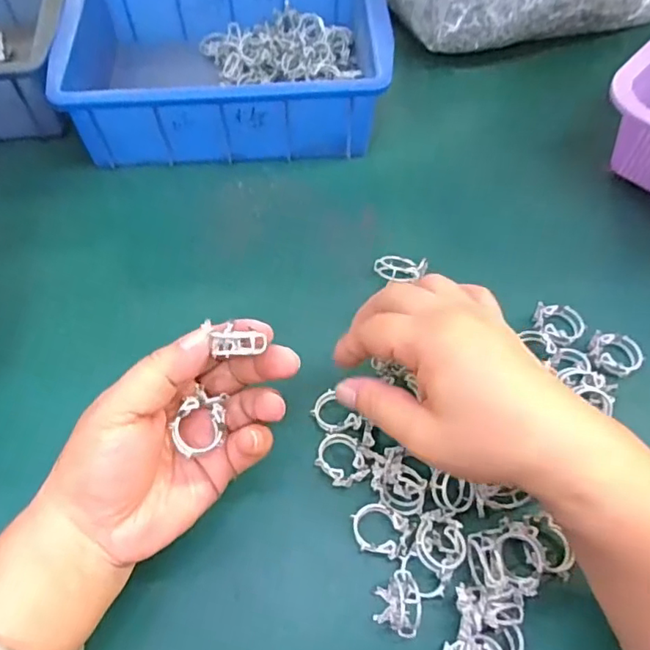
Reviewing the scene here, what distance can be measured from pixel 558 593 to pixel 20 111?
1.615 ft

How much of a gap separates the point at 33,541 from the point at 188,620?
0.099 meters

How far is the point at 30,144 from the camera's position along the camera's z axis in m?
0.437

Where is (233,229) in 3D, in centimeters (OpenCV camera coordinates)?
(-6.8, -7.1, 40.0)

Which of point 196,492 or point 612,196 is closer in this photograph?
point 196,492

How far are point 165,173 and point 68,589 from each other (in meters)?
0.313

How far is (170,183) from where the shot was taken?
424 mm

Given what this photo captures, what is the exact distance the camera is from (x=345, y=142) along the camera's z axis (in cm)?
42.1

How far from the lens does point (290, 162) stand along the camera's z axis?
43.1cm

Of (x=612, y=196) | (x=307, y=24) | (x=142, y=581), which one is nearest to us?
(x=142, y=581)

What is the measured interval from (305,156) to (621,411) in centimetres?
28.5

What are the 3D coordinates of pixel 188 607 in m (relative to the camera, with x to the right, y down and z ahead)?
(-0.072, 0.149, 0.281)

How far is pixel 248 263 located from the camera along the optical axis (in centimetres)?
38.8

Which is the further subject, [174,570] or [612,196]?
[612,196]

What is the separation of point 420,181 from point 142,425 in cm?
29.3

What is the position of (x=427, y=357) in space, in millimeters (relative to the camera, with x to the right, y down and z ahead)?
(43, 14, 234)

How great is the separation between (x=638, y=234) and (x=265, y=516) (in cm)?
32.2

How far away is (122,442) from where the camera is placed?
0.222 meters

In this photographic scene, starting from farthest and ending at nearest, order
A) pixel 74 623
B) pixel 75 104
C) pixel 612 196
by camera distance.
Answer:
pixel 612 196, pixel 75 104, pixel 74 623

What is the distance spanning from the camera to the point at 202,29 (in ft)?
1.620

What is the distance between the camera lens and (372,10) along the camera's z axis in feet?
1.361

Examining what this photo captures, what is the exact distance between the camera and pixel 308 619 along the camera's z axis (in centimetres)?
28.0

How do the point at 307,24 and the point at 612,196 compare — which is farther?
the point at 307,24
